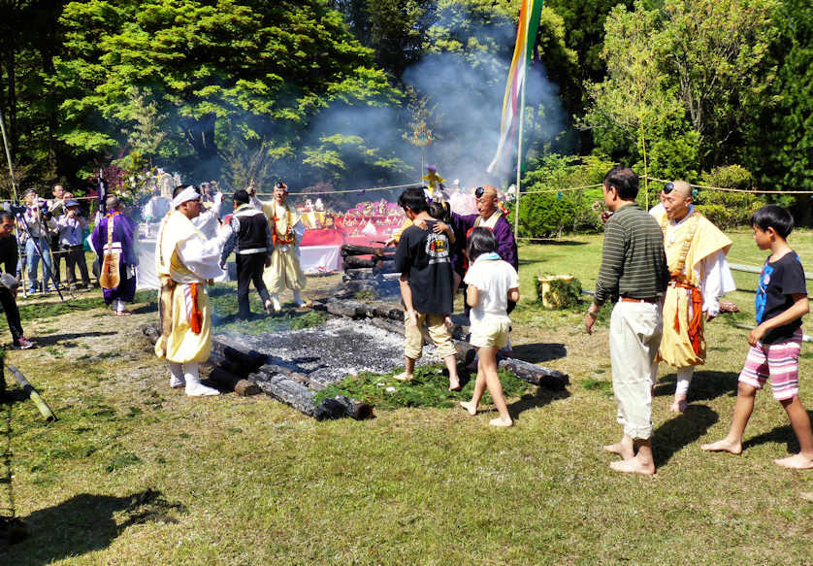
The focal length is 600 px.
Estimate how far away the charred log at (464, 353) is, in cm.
710.5
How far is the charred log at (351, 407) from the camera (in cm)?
558.2
